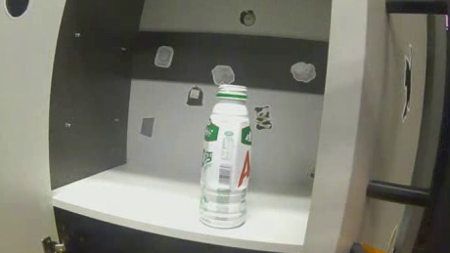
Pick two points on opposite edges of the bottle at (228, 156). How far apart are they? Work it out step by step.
Actual size ≈ 6.2 cm
Edge pixels: (201, 155), (249, 157)
Apparent size = √((249 - 201)² + (157 - 155)²) = 48 px
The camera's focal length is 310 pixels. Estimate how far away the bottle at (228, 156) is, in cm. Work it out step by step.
Distance from the camera = focal length · actual size / apparent size = 310 · 6.2 / 48 = 40.0 cm
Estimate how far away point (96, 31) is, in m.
0.481
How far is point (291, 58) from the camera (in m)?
0.659
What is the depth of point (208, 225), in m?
0.398
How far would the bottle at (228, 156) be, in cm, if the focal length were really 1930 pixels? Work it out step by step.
Distance from the camera = focal length · actual size / apparent size = 1930 · 6.2 / 48 = 249.3 cm
